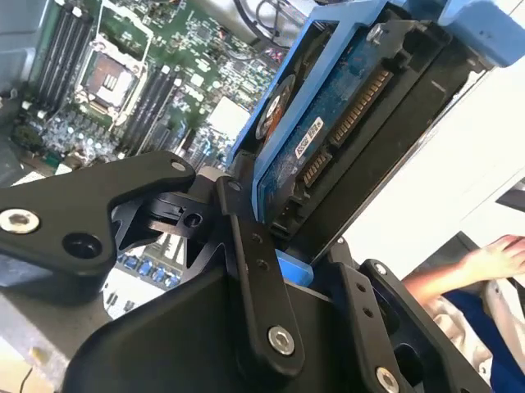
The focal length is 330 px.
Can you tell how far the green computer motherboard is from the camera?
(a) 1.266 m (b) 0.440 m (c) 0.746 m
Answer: b
